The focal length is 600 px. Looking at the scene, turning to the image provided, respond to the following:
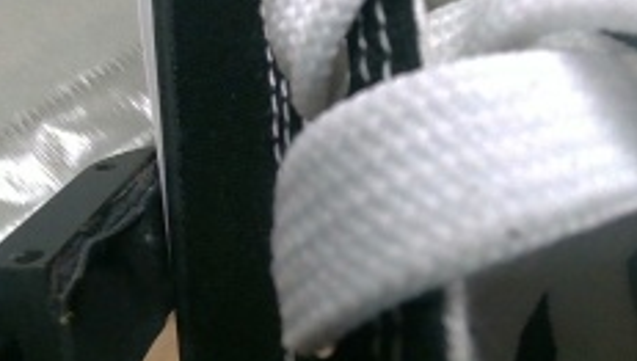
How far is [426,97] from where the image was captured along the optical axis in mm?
55

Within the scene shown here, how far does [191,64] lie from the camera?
3.60 inches

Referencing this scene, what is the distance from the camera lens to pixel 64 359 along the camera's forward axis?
0.074 metres

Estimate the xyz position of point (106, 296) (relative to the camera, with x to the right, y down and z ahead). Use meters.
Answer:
(-0.028, 0.015, 0.081)

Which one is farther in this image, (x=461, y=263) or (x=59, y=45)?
(x=59, y=45)

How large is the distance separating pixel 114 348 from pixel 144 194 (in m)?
0.023

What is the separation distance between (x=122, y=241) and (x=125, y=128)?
28.5 cm

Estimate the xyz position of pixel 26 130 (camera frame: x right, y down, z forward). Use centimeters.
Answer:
(-16.1, -2.7, 34.3)

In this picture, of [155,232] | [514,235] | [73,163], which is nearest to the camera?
[514,235]

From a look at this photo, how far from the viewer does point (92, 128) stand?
1.150 ft

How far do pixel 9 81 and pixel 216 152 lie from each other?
1.017 ft

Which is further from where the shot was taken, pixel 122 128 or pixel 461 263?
pixel 122 128

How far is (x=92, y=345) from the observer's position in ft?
0.258

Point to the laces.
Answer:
(522, 152)

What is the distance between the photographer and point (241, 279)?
9.0 centimetres

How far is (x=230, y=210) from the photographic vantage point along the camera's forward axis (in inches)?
3.56

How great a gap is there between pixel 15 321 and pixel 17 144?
0.297 metres

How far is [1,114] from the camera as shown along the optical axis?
0.344 meters
